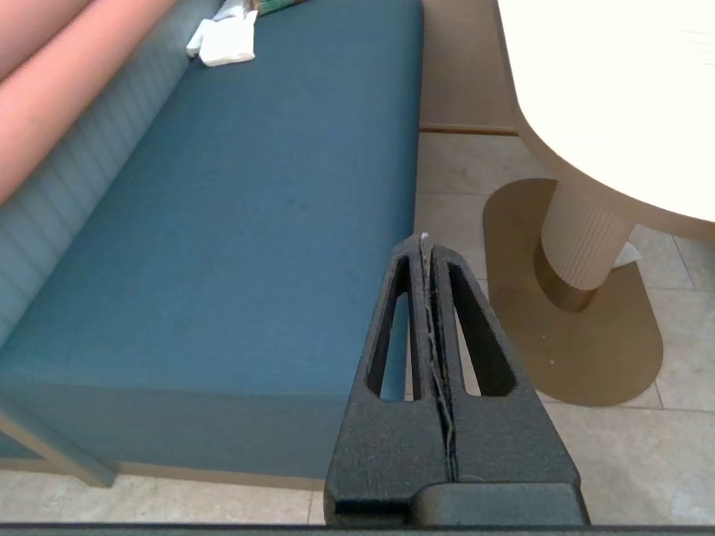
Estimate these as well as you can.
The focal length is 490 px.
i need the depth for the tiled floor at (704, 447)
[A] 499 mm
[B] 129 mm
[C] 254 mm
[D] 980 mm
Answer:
[D] 980 mm
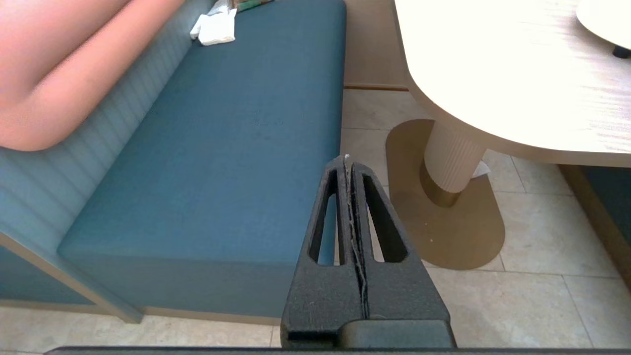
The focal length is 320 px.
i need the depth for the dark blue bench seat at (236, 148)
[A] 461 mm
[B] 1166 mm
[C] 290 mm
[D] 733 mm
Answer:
[D] 733 mm
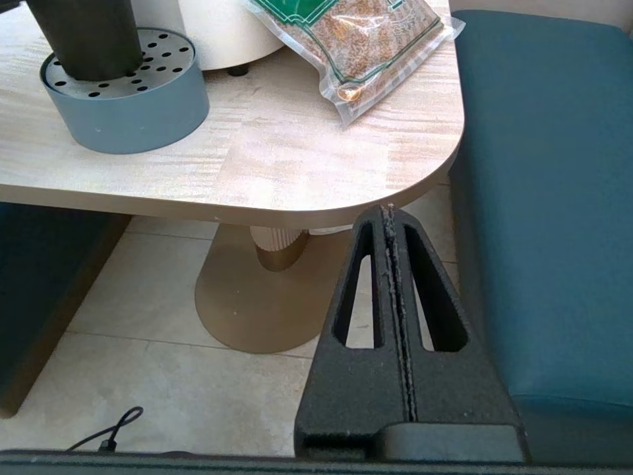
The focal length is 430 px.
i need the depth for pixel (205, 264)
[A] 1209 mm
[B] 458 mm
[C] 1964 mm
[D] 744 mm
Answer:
[A] 1209 mm
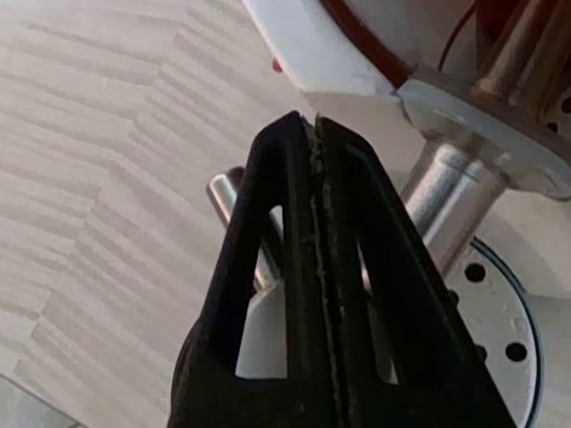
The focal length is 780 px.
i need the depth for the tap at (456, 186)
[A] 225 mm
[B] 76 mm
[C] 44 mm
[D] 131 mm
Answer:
[D] 131 mm
